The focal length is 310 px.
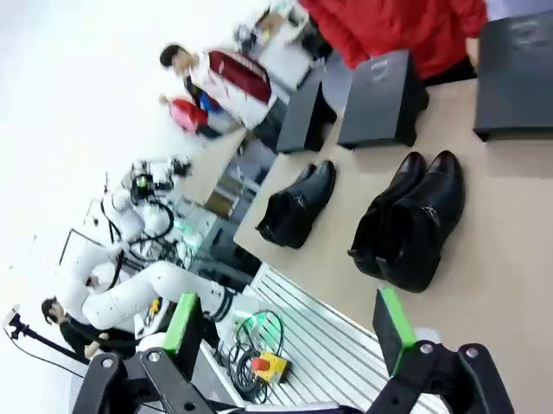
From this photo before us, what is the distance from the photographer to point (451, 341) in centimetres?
37.7

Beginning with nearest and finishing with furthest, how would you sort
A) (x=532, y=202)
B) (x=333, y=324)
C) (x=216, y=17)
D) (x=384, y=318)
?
(x=384, y=318) < (x=532, y=202) < (x=333, y=324) < (x=216, y=17)

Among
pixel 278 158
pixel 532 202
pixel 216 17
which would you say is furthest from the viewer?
pixel 216 17

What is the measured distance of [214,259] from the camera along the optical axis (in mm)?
2162

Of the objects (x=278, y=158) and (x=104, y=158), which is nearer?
(x=278, y=158)

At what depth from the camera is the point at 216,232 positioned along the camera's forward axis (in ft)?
7.025

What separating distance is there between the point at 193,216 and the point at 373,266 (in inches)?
85.42

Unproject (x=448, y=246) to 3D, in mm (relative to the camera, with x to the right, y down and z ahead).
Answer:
(284, 55, 466)

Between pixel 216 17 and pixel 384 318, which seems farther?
pixel 216 17

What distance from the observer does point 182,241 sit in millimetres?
2088

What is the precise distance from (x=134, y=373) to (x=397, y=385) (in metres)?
0.086

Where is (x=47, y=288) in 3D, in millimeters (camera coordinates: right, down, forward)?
(-3447, 1133, 3702)

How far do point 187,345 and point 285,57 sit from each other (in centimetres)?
460.1

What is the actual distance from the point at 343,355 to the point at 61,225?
15.119ft

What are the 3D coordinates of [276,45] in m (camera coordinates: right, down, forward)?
(-0.003, -2.385, 4.012)

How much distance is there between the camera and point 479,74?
0.445m

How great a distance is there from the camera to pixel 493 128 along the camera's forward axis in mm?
411

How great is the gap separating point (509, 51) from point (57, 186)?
16.213ft

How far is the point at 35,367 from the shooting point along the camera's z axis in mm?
1932

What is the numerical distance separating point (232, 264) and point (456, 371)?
89.12 inches

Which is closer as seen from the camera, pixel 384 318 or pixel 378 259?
pixel 384 318

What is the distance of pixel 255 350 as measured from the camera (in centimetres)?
95.4

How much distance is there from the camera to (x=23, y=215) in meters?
3.551
